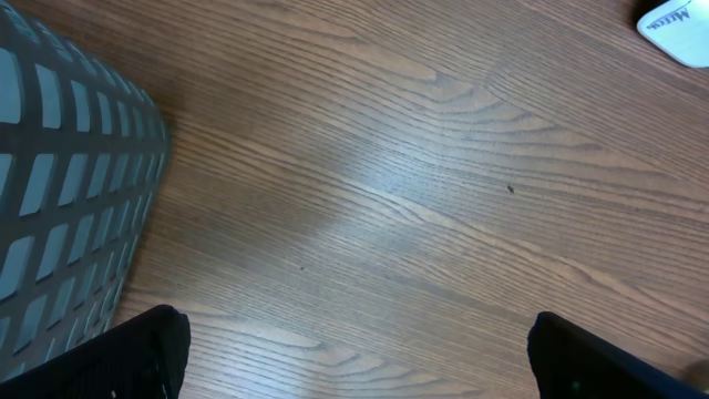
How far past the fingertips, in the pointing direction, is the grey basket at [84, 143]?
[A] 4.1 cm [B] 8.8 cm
[B]
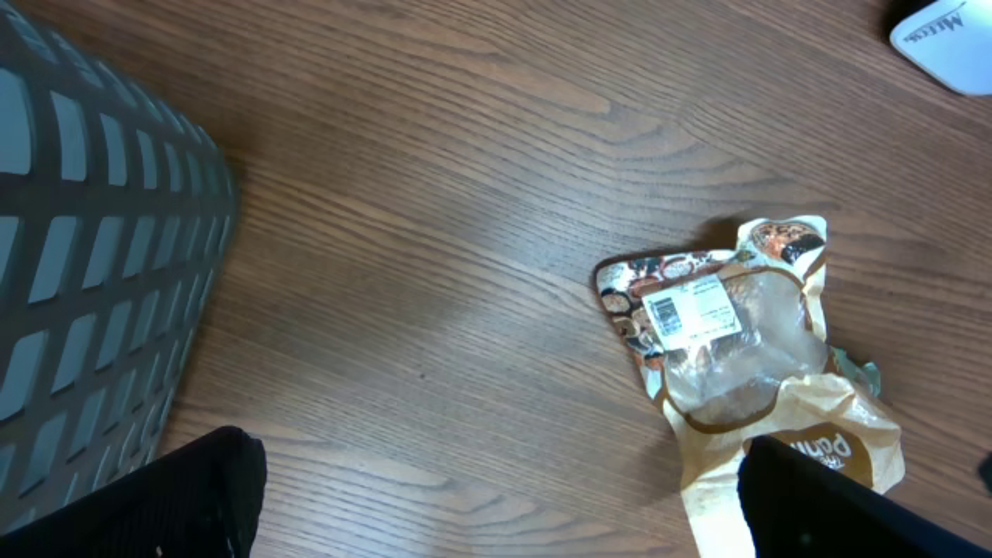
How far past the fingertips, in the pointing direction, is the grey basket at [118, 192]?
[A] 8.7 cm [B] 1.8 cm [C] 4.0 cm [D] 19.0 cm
[A]
